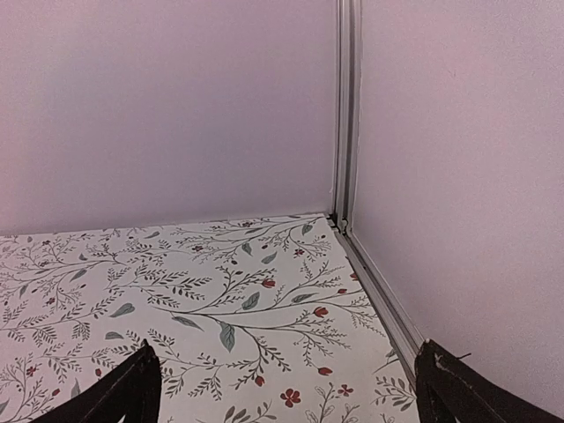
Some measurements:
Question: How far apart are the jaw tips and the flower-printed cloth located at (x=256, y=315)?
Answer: 217 mm

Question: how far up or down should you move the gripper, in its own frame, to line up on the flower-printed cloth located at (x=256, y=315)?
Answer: 140 mm down

